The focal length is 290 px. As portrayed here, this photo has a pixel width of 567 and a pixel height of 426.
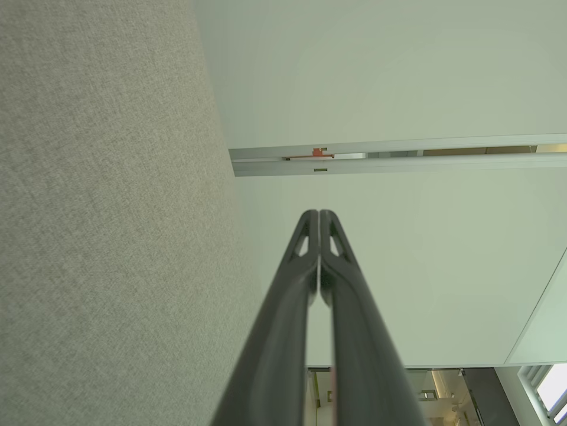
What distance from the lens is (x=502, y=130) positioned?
0.631 m

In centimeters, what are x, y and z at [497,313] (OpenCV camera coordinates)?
(75.7, 35.7, 95.0)

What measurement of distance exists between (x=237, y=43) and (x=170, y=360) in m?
0.612

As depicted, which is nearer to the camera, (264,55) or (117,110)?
(117,110)

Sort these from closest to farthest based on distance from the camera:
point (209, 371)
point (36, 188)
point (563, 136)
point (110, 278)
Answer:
point (36, 188)
point (110, 278)
point (209, 371)
point (563, 136)

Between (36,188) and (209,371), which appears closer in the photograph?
(36,188)

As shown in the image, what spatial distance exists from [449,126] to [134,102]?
675 mm

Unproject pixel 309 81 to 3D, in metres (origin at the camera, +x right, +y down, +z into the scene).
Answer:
(0.061, -0.299, 0.638)

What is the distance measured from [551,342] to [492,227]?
0.693 m

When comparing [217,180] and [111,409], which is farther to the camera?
[217,180]

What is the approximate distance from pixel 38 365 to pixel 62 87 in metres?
0.148

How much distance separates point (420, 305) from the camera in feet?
3.181

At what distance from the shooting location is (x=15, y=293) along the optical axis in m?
0.142

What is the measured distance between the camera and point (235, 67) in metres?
0.646

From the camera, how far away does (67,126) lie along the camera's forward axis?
0.167 metres

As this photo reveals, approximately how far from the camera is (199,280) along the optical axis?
0.309 m

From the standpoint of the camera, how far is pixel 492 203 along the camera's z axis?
73.2cm

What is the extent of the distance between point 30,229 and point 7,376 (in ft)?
0.226

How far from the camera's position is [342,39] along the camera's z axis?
582mm

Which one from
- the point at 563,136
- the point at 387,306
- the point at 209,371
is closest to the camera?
the point at 209,371

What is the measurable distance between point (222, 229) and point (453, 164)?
620mm

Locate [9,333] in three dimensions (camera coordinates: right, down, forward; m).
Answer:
(-0.127, 0.056, 0.140)

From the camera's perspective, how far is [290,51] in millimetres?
610
